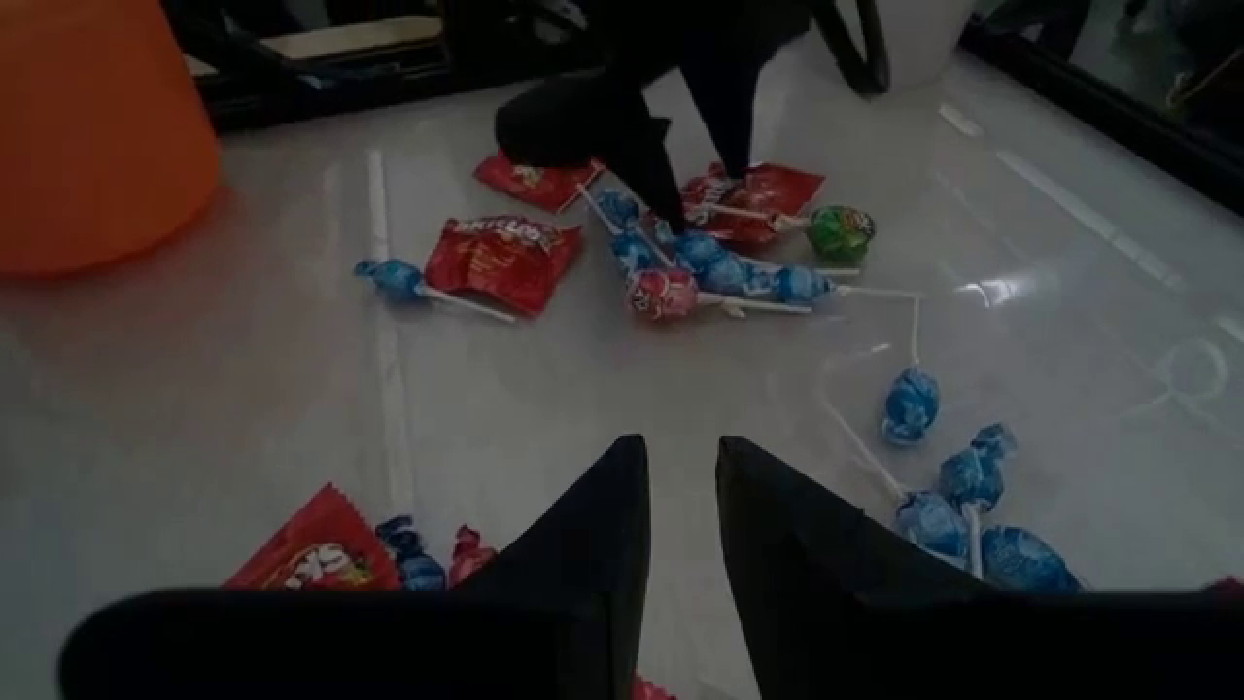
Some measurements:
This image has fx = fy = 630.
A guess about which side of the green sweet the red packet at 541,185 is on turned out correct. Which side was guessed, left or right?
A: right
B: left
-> B
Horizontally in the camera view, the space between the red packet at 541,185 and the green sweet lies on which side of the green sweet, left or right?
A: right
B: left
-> B
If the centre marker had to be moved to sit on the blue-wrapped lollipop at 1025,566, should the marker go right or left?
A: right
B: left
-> A
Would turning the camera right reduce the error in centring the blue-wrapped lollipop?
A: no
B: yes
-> B
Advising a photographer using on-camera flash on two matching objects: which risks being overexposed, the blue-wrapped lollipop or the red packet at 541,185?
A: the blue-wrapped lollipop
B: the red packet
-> A
